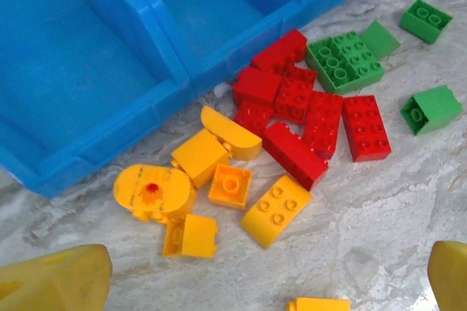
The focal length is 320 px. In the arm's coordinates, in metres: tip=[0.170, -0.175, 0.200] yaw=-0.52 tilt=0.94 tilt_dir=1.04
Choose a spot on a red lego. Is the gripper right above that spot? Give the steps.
Red lego: at (365, 128)
Spot straight below the gripper: (263, 293)
Error right in the image: about 0.094 m
Error up in the image: about 0.141 m
Image right, in the arm's axes = (cos(yaw), sin(yaw)) = (cos(-0.52), sin(-0.52)) = (0.868, -0.497)
Image up, in the arm's axes = (-sin(yaw), cos(yaw)) = (0.497, 0.868)
Move = error right * image right + error up * image up = 0.094 * (0.868, -0.497) + 0.141 * (0.497, 0.868) = (0.152, 0.076) m
Target = tip + move = (0.170, -0.175) + (0.152, 0.076) = (0.322, -0.099) m
Distance to move = sqrt(0.152^2 + 0.076^2) = 0.170 m
Lined up (within 0.02 m)? 0.170 >= 0.02, so no
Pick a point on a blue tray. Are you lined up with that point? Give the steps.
Blue tray: at (103, 31)
Spot straight below the gripper: (263, 293)
Error right in the image: about -0.191 m
Error up in the image: about 0.275 m
Image right, in the arm's axes = (cos(yaw), sin(yaw)) = (cos(-0.52), sin(-0.52)) = (0.868, -0.497)
Image up, in the arm's axes = (-sin(yaw), cos(yaw)) = (0.497, 0.868)
Move = error right * image right + error up * image up = -0.191 * (0.868, -0.497) + 0.275 * (0.497, 0.868) = (-0.029, 0.334) m
Target = tip + move = (0.170, -0.175) + (-0.029, 0.334) = (0.141, 0.159) m
Distance to move = sqrt((-0.029)^2 + 0.334^2) = 0.335 m
Lined up (within 0.02 m)? 0.335 >= 0.02, so no
